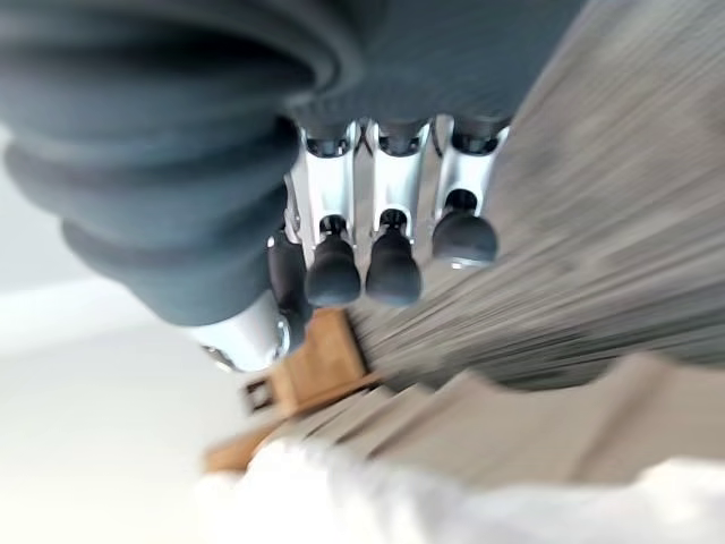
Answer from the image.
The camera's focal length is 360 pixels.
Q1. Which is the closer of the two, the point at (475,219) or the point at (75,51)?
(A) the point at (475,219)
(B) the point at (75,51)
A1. B

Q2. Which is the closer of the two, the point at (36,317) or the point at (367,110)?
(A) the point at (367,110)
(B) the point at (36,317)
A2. A

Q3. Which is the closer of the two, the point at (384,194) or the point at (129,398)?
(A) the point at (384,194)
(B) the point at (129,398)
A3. A

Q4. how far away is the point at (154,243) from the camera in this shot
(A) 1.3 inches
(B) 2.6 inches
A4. B

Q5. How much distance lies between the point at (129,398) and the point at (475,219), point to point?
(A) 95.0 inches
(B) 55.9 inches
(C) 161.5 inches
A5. B

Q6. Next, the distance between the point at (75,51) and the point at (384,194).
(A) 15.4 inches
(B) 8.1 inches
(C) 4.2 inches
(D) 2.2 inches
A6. C

